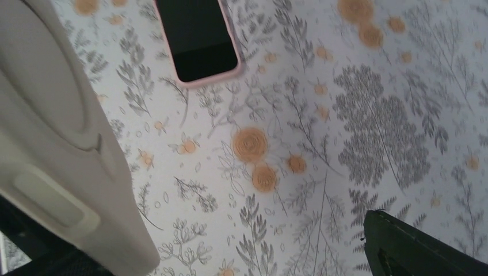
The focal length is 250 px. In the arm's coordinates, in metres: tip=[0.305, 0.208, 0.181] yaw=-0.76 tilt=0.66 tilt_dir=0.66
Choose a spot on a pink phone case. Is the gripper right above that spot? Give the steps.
Pink phone case: at (232, 73)
Spot straight below the gripper: (233, 205)
Gap right in the image ≈ -0.003 m
Gap up in the image ≈ 0.144 m
Image right, in the arm's axes = (cos(yaw), sin(yaw)) = (cos(-0.76), sin(-0.76)) = (0.725, -0.689)
Image up, in the arm's axes = (-sin(yaw), cos(yaw)) = (0.689, 0.725)
Move = gap right × image right + gap up × image up = -0.003 × (0.725, -0.689) + 0.144 × (0.689, 0.725) = (0.097, 0.106) m
Goal = tip + move = (0.305, 0.208) + (0.097, 0.106) = (0.402, 0.314) m
Distance to move = √(0.097² + 0.106²) = 0.144 m
Lined up (within 0.02 m)? 0.144 ≥ 0.02, so no
